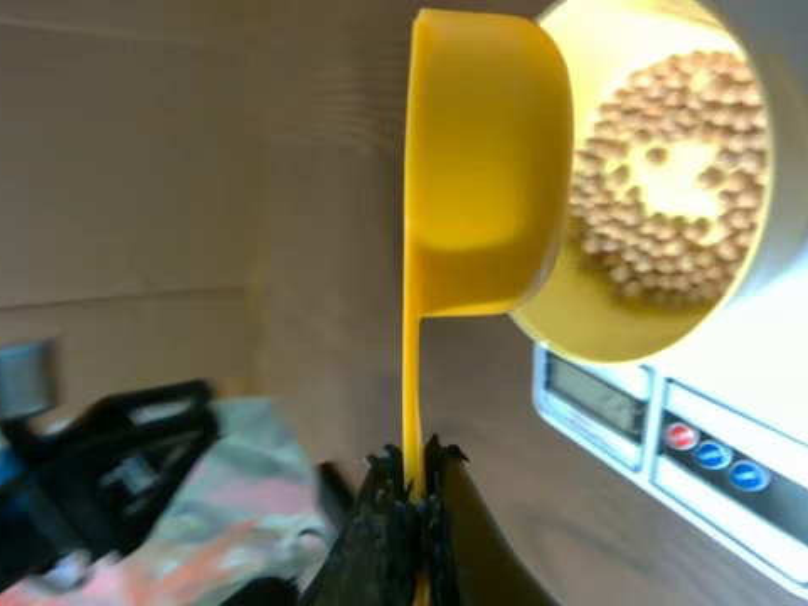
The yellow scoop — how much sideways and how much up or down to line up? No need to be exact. 17 mm to the right; 58 mm up
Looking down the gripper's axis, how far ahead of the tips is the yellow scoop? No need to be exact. 34 mm
